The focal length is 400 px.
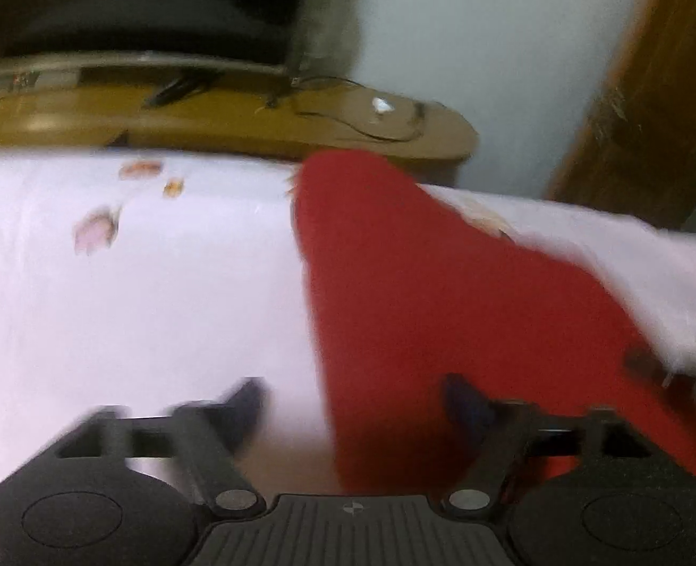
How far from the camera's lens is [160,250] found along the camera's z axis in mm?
212

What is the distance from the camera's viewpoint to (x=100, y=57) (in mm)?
521

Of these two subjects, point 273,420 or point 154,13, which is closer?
point 273,420

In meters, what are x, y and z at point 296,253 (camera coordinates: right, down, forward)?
(-0.031, -0.018, 0.241)

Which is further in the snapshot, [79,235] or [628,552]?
[79,235]

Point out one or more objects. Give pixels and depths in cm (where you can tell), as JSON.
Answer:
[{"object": "wooden door", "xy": [672, 82]}, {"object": "small red garment", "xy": [433, 295]}, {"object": "white bed sheet", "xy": [115, 321], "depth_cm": 16.9}, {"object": "low wooden TV bench", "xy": [194, 119], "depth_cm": 55.1}]

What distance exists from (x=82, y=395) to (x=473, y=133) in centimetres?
97.6

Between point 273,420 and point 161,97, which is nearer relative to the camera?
point 273,420

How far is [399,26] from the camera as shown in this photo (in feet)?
2.791

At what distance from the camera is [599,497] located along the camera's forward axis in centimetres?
5.4

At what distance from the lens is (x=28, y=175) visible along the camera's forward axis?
22.6 centimetres

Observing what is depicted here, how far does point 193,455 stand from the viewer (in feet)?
0.242

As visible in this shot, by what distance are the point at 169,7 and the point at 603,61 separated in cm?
124.3

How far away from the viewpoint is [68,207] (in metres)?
0.215

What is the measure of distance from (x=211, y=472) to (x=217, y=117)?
0.616 m

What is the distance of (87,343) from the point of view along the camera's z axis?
15.6 centimetres

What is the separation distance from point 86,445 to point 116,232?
17.1 centimetres

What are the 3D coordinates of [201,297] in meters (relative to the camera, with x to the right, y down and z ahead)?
(-0.075, 0.007, 0.196)
